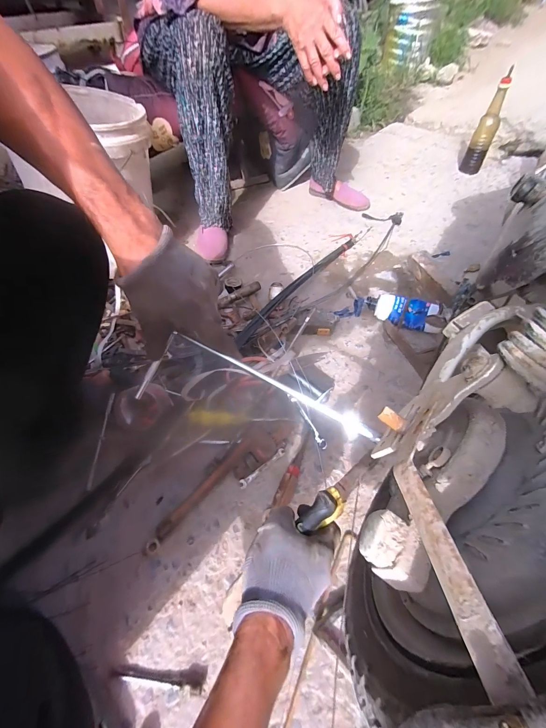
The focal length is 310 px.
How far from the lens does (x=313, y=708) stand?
387 millimetres

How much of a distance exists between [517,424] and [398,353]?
503 millimetres

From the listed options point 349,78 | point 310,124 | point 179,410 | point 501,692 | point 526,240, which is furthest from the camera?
point 310,124

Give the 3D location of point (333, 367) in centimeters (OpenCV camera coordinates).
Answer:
(13.8, 0.8, 70.7)

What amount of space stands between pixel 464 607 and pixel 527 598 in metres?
0.05

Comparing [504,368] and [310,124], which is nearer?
[504,368]

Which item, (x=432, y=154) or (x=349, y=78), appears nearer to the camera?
(x=349, y=78)

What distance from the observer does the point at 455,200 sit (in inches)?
45.98

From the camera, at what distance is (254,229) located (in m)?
1.07

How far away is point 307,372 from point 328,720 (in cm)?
51.6

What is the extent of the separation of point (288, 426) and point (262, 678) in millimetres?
393

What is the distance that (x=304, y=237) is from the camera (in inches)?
40.84

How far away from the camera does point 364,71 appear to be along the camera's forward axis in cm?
172.3

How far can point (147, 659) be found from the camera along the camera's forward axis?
1.372 feet

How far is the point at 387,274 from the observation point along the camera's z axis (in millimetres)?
897

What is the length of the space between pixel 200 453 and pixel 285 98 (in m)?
1.09

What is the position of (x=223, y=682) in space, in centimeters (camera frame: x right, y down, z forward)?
(-3.6, 23.3, 22.6)

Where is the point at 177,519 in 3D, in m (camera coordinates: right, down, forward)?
(-0.158, 0.257, 0.510)

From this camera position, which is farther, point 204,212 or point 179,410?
point 204,212

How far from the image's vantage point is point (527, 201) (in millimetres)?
375

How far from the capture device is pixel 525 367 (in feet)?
0.59

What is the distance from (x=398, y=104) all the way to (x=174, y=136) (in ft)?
5.34

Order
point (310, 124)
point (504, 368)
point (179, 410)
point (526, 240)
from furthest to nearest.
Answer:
point (310, 124), point (179, 410), point (526, 240), point (504, 368)
